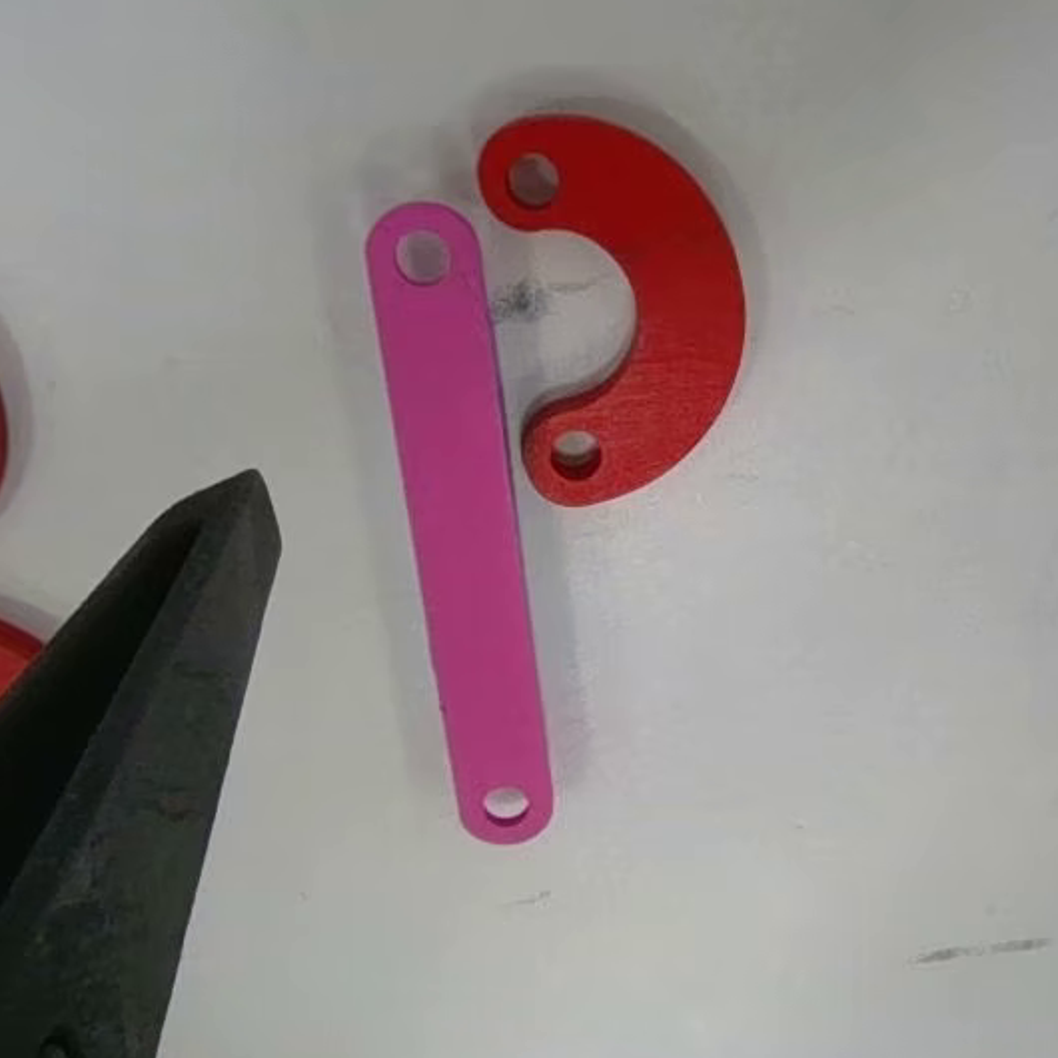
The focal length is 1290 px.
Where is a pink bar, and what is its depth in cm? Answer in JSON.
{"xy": [460, 518], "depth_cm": 24.3}
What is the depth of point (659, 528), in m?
0.260
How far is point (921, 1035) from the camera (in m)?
0.317
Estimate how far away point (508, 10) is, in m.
0.221
